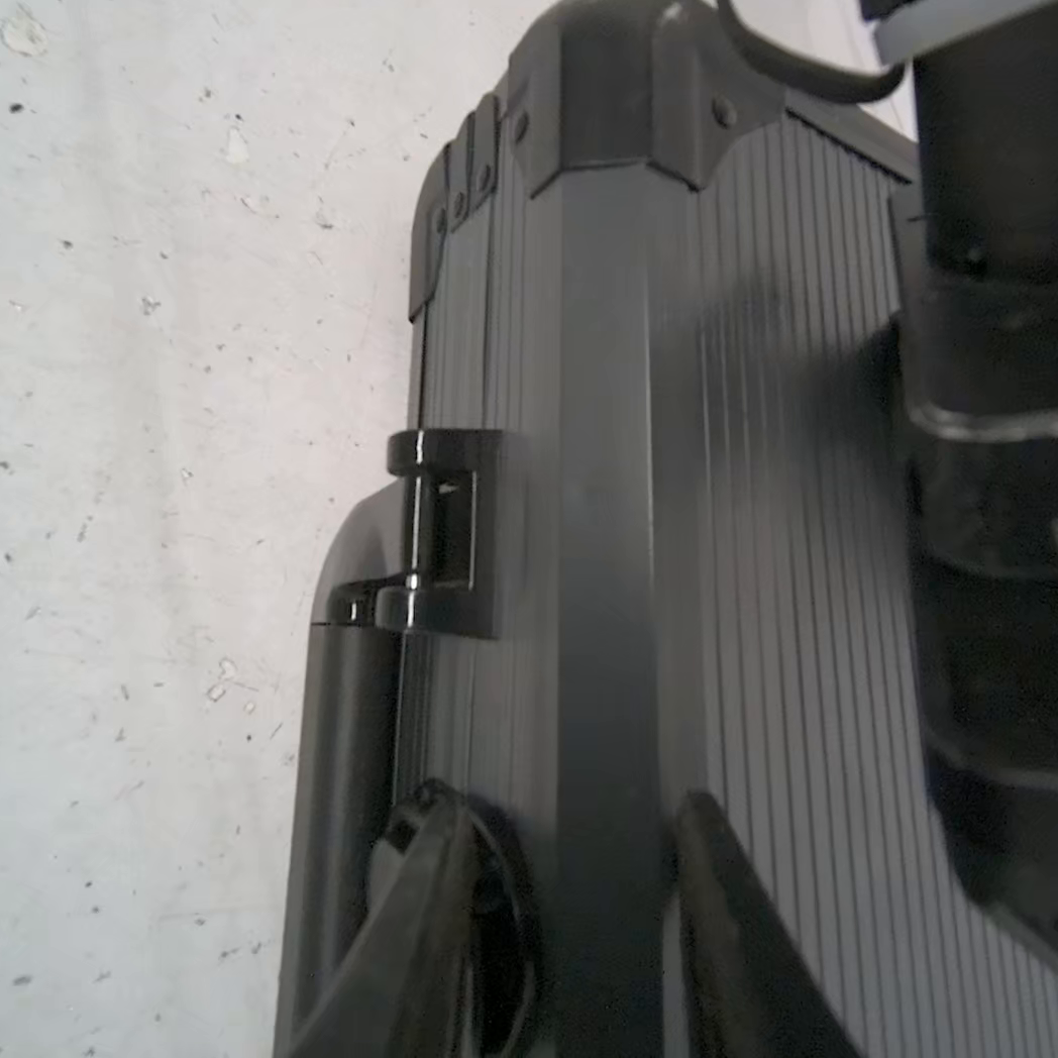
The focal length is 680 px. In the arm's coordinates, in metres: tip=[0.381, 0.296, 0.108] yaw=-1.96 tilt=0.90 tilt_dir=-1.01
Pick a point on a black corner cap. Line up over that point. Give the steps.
Black corner cap: at (625, 89)
Spot straight below the gripper: (613, 844)
Error right in the picture ≈ 0.001 m
Error up in the picture ≈ 0.112 m
Picture right, in the arm's axes = (cos(yaw), sin(yaw)) = (cos(-1.96), sin(-1.96)) = (-0.379, -0.925)
Picture up, in the arm's axes = (-sin(yaw), cos(yaw)) = (0.925, -0.379)
Move = error right * picture right + error up * picture up = 0.001 * (-0.379, -0.925) + 0.112 * (0.925, -0.379) = (0.103, -0.043) m
Target = tip + move = (0.381, 0.296) + (0.103, -0.043) = (0.484, 0.253) m
Length of the move = sqrt(0.103^2 + (-0.043)^2) = 0.112 m
Lined up already (within 0.02 m)? 0.112 >= 0.02, so no
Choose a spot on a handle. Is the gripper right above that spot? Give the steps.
Handle: at (353, 739)
Spot straight below the gripper: (613, 844)
Error right in the picture ≈ -0.017 m
Error up in the picture ≈ 0.006 m
Picture right, in the arm's axes = (cos(yaw), sin(yaw)) = (cos(-1.96), sin(-1.96)) = (-0.379, -0.925)
Picture up, in the arm's axes = (-sin(yaw), cos(yaw)) = (0.925, -0.379)
Move = error right * picture right + error up * picture up = -0.017 * (-0.379, -0.925) + 0.006 * (0.925, -0.379) = (0.012, 0.013) m
Target = tip + move = (0.381, 0.296) + (0.012, 0.013) = (0.393, 0.309) m
Length of the move = sqrt(0.012^2 + 0.013^2) = 0.018 m
Lined up (within 0.02 m)? 0.018 < 0.02, so yes
